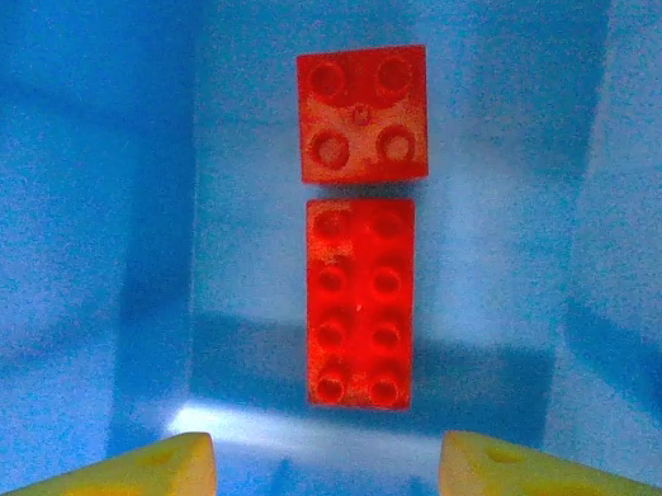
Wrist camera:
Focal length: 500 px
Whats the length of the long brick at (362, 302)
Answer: 62 mm
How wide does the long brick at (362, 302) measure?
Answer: 31 mm
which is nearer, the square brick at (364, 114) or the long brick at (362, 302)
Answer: The square brick
